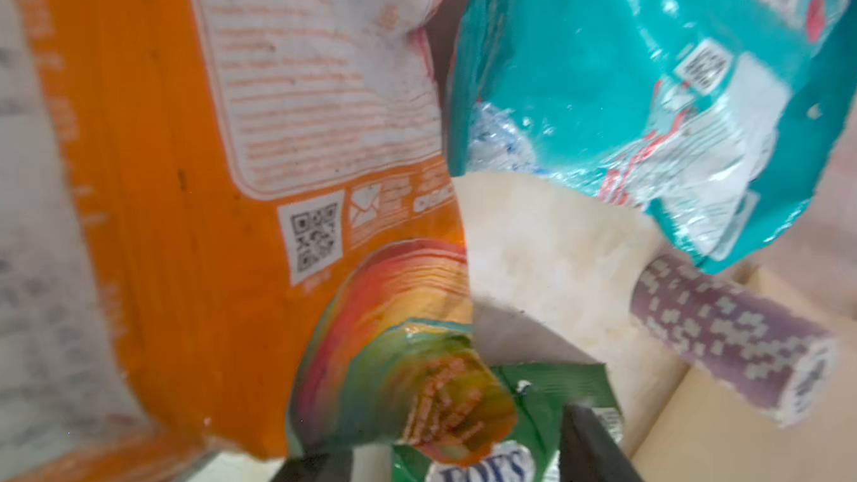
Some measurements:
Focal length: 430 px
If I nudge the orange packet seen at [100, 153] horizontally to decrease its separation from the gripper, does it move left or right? right
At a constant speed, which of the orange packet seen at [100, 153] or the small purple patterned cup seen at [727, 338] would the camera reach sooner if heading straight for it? the orange packet
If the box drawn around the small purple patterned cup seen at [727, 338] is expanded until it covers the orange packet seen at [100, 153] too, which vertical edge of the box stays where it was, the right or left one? right
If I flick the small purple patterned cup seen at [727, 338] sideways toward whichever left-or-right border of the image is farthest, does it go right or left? left
